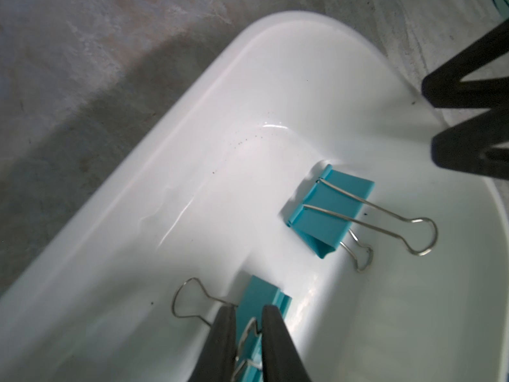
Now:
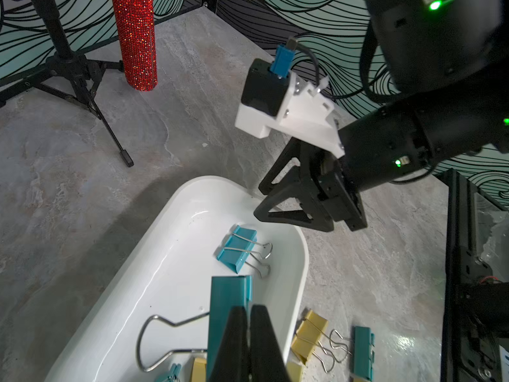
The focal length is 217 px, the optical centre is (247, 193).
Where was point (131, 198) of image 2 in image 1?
[121, 63]
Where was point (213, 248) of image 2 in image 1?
[280, 202]
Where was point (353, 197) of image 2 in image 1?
moved
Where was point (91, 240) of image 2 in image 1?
[23, 137]
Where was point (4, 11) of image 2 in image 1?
out of view
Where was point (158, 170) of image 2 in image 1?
[182, 17]
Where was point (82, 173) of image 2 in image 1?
out of view
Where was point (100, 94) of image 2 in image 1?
out of view
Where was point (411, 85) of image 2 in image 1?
moved
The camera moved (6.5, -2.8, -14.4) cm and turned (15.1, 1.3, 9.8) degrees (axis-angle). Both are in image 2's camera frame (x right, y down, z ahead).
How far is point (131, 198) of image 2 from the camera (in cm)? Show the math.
Match in image 1: (121, 63)
Lens distortion: small, but non-square pixels can throw off triangulation
Depth ≈ 28.2 cm
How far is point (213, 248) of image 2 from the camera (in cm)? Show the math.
Match in image 1: (280, 202)
Lens distortion: small
With the camera's turn undone = (280, 202) rotated by (-15.1, -1.3, -9.8) degrees = (282, 255)
Parallax in x = 282 - 213 = 69 px
Pixels from centre = 282 - 247 = 35 px
Depth = (focal length * move right - pixels from centre * move ahead) / parallax = (217 * 6.5 - 35 * (-14.4)) / 69 = (1410.5 - (-504)) / 69 = 1914.5 / 69 = 27.7 cm
